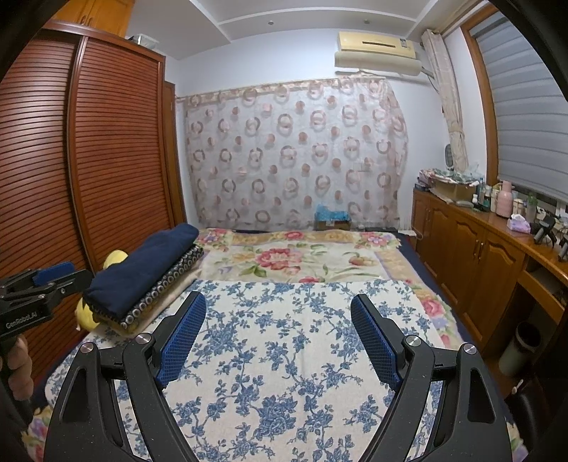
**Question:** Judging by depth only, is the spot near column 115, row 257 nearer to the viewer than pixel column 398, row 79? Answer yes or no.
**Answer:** Yes

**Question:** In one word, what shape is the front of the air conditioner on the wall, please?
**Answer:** Rectangular

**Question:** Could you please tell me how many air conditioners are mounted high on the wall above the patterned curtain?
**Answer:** There is one air conditioner.

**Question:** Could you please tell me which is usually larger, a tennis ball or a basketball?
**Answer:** A basketball

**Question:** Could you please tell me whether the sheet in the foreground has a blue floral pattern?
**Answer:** Yes, the sheet has a blue floral pattern.

